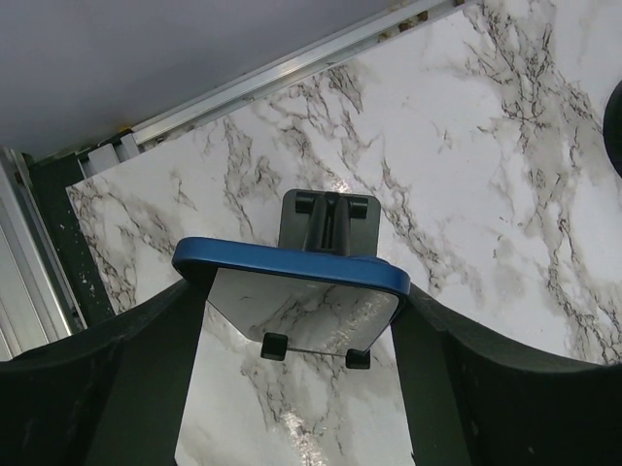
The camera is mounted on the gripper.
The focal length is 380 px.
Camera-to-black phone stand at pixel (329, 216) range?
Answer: Approximately 0.242 m.
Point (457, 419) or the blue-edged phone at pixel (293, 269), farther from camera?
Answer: The blue-edged phone at pixel (293, 269).
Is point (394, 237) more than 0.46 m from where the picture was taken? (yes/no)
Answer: No.
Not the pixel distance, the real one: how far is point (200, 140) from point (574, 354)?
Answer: Approximately 0.314 m.
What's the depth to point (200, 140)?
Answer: Approximately 0.287 m.
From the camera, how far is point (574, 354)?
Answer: Approximately 0.267 m.
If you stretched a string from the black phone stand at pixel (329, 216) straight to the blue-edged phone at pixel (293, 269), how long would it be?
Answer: Approximately 0.134 m.
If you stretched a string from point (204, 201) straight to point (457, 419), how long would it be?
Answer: Approximately 0.241 m.
